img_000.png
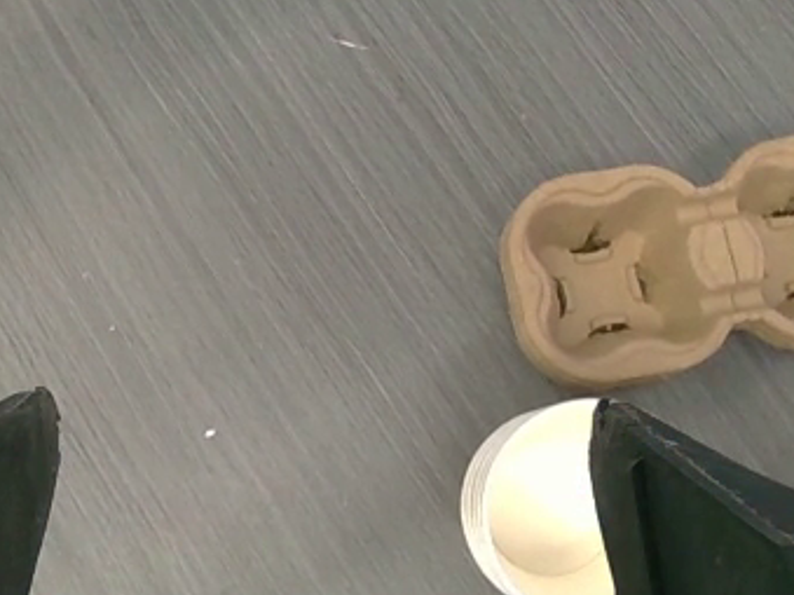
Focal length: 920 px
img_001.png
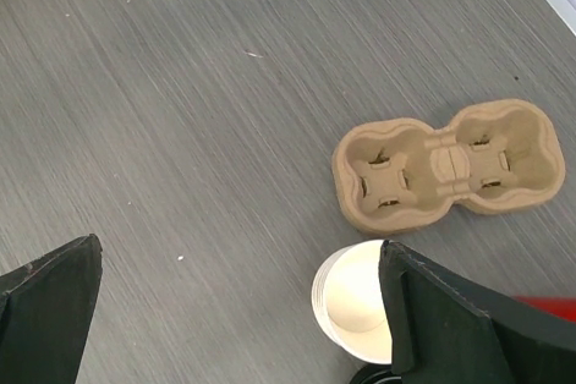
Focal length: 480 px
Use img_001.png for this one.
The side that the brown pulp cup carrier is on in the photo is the right.
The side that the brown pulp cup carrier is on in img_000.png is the right.
